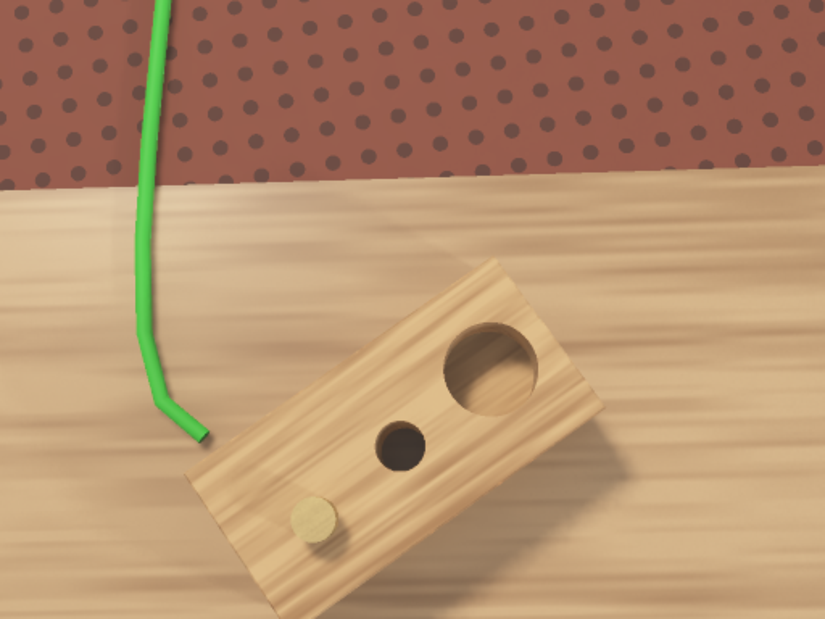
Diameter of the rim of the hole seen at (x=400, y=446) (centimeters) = 1.2
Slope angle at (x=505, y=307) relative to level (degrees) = 0
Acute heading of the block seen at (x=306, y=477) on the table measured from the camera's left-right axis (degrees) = 35
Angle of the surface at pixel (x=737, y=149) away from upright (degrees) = 90
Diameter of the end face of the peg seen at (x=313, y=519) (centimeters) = 1.1
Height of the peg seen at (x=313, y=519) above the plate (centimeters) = 0.8
